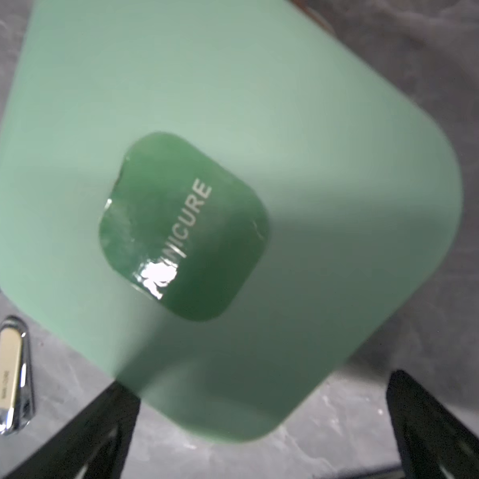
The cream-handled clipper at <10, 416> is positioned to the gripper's left.
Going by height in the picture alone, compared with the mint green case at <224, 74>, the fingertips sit lower.
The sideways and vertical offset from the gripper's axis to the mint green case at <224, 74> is 1 centimeter left and 9 centimeters up.
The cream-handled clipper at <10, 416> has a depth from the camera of 13 centimeters.
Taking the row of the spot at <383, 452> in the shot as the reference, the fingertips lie above it.
